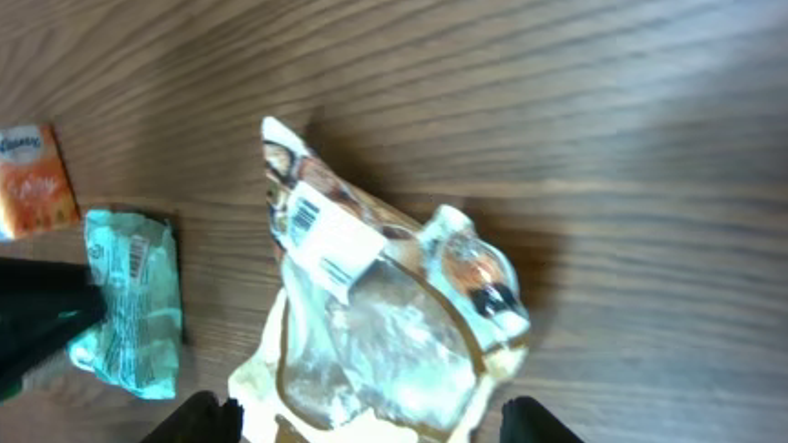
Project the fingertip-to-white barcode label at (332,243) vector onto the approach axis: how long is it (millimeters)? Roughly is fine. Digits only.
166
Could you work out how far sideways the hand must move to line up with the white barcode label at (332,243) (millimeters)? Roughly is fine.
22 left
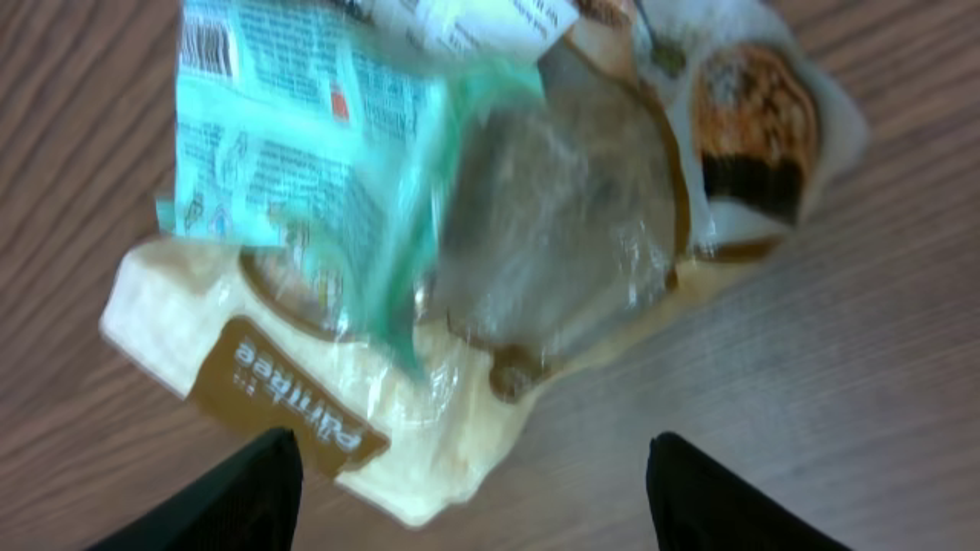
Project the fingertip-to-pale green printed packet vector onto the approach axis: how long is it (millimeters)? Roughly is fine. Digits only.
67
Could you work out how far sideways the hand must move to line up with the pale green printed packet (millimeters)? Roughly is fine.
45 left
